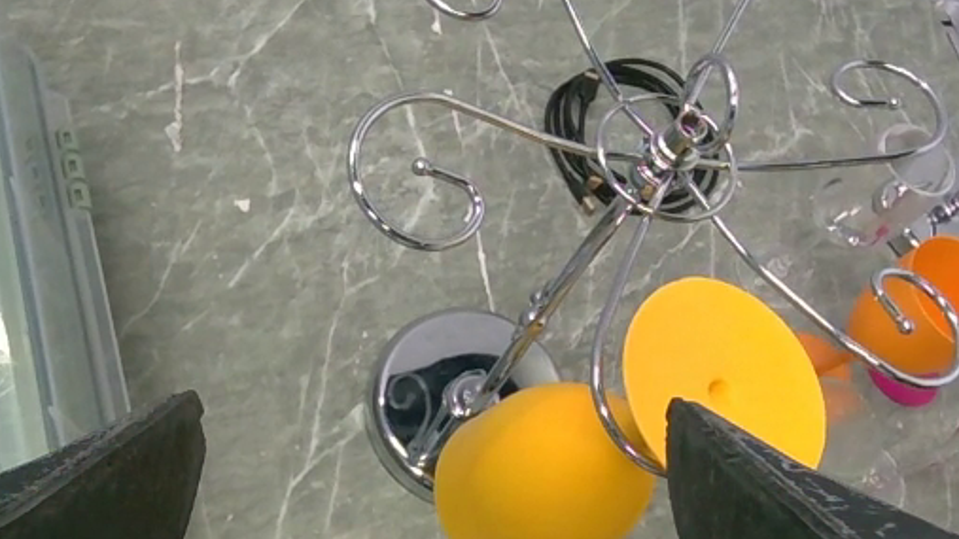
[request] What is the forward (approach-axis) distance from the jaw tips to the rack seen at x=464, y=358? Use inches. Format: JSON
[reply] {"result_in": 10.5}
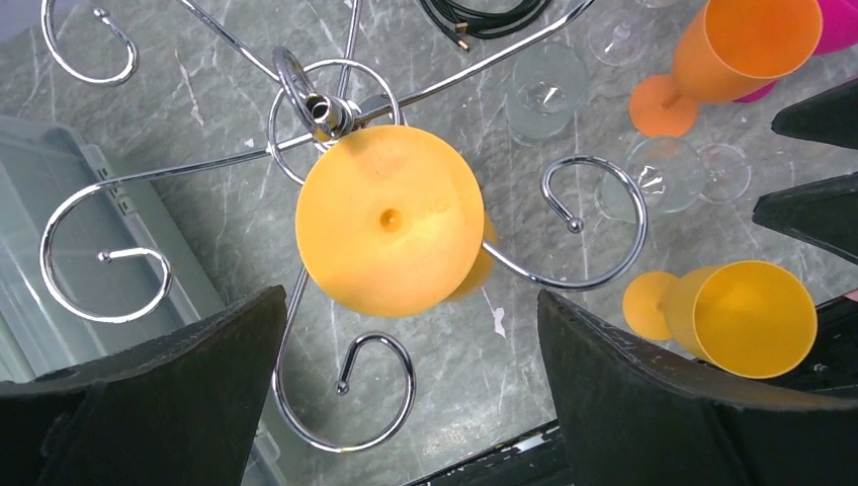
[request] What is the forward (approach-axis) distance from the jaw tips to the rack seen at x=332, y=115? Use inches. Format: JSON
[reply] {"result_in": 2.4}
